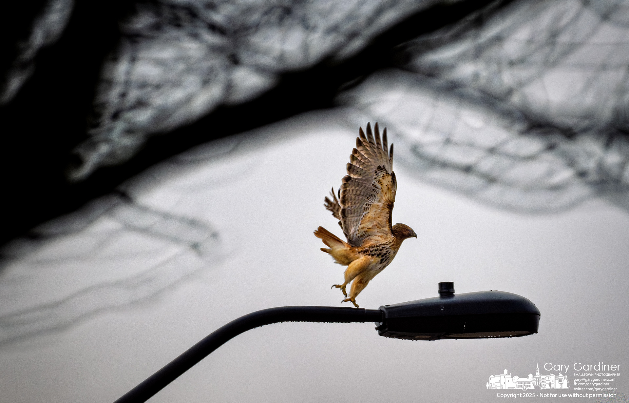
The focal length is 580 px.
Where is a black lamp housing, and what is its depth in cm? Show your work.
Position in the image: (460, 316)
Edges: (376, 323), (538, 313)
Apparent size = √((538 − 376)² + (323 − 313)²) = 162 px
Real size ≈ 59.6 cm
Depth = focal length × real size / apparent size = 580 × 59.6 / 162 = 213.4 cm
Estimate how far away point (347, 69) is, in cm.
250.5
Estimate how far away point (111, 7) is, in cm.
239.0
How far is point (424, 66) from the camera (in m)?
2.81
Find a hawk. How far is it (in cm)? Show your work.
Position in the image: (365, 214)
Edges: (354, 306), (376, 122)
Apparent size = √((376 − 354)² + (306 − 122)²) = 185 px
Real size ≈ 95.3 cm
Depth = focal length × real size / apparent size = 580 × 95.3 / 185 = 298.8 cm
